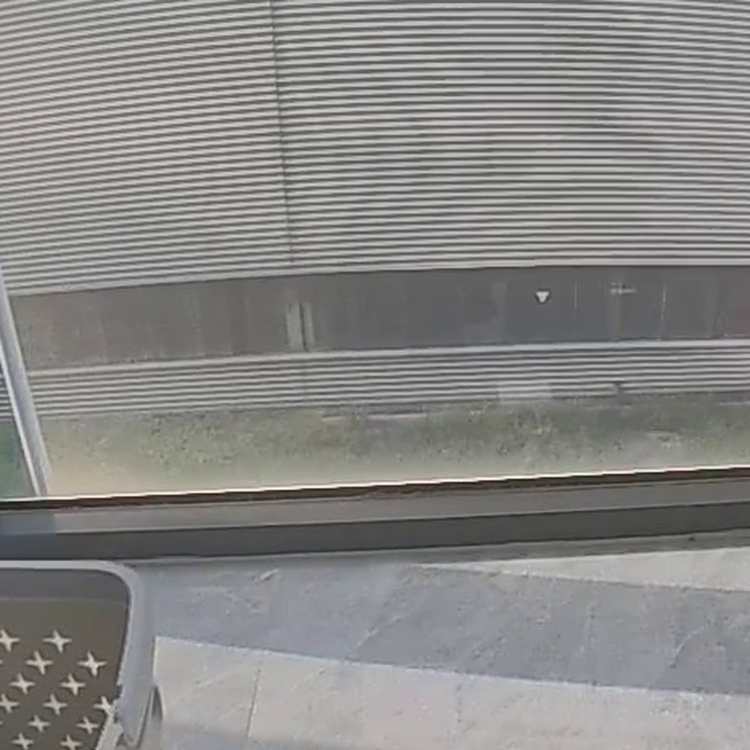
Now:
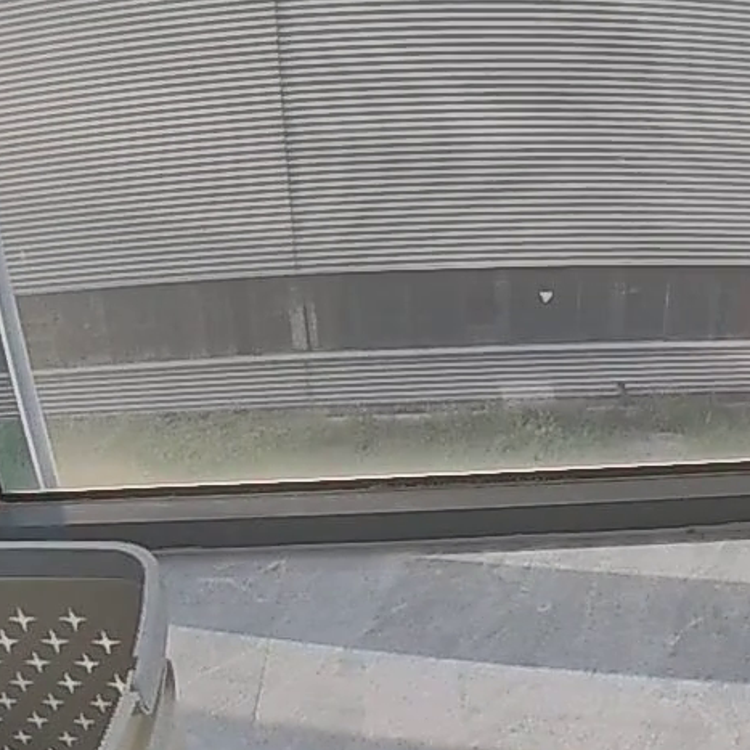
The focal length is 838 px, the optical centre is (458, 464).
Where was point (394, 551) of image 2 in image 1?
[390, 560]
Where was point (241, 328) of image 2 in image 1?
[237, 329]
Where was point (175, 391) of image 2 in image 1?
[167, 397]
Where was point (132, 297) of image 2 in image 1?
[122, 302]
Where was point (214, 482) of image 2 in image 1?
[207, 490]
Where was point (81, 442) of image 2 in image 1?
[75, 444]
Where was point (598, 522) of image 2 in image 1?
[597, 530]
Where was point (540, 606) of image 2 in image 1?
[539, 616]
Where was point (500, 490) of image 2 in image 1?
[497, 497]
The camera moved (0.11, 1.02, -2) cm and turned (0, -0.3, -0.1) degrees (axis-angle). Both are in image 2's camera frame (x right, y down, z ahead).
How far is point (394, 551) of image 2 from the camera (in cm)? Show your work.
In image 1: (390, 560)
Lens distortion: small
With the camera's turn undone = (390, 560) rotated by (0, 0.3, 0.1) degrees = (394, 560)
Parallax in y = 560 - 551 = 9 px, too small to triangulate
Depth by eye ≈ 114.9 cm
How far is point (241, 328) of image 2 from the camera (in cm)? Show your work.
In image 1: (237, 329)
Lens distortion: small
With the camera's turn undone = (237, 329) rotated by (0, 0.3, 0.1) degrees = (242, 329)
Parallax in x = 242 - 241 = 1 px, too small to triangulate
Depth by eye ≈ 109.8 cm
